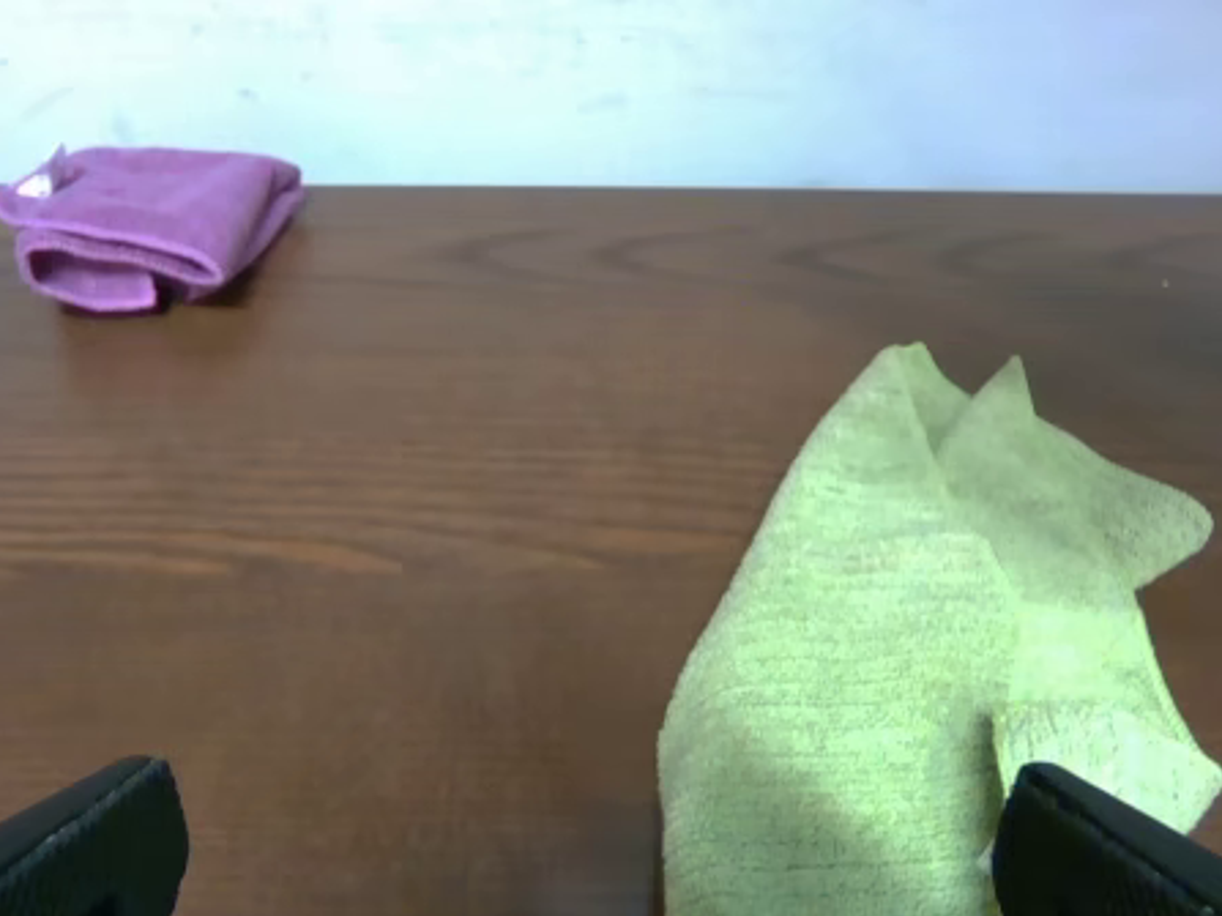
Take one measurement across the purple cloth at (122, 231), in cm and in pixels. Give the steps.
Physical size ≈ 13.7 cm
Edges: (15, 231), (282, 231)
Size in pixels = 282 − 15 = 267 px
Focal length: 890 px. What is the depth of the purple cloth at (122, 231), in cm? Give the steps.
Distance from the camera = focal length × physical size ÷ size in pixels = 890 × 13.7 ÷ 267 = 45.7 cm
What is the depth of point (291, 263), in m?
0.501
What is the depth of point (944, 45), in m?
0.566
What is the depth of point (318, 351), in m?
0.432
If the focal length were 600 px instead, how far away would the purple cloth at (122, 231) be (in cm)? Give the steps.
Distance from the camera = focal length × physical size ÷ size in pixels = 600 × 13.7 ÷ 267 = 30.8 cm
